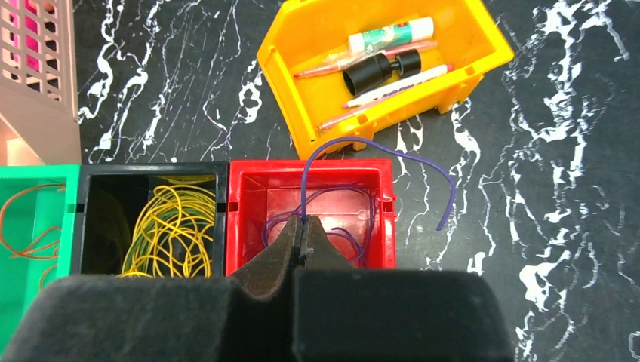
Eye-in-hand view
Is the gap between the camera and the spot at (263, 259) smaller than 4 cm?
no

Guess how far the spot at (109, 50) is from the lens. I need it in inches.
14.2 in

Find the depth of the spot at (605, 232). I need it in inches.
11.4 in

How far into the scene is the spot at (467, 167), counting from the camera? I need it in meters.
0.308 m

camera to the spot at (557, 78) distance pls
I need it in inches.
12.3 in

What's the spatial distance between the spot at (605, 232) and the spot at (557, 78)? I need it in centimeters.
15.0 cm

